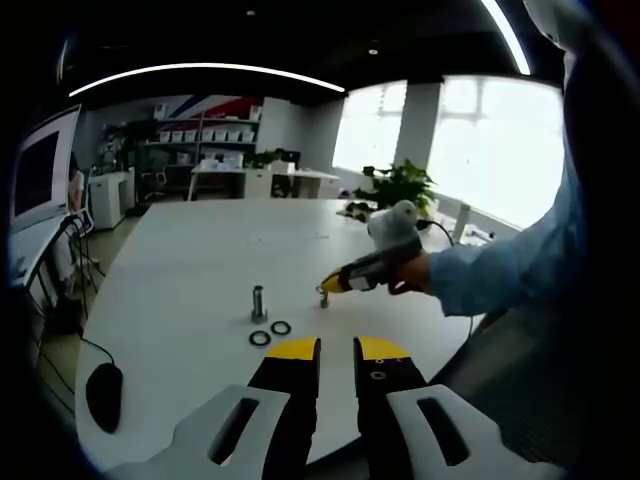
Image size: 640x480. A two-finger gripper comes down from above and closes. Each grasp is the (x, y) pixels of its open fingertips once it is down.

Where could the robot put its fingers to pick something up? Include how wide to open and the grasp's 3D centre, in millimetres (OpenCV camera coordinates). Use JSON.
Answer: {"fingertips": [[241, 303], [274, 301]], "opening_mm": 58, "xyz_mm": [-128, 98, 333]}

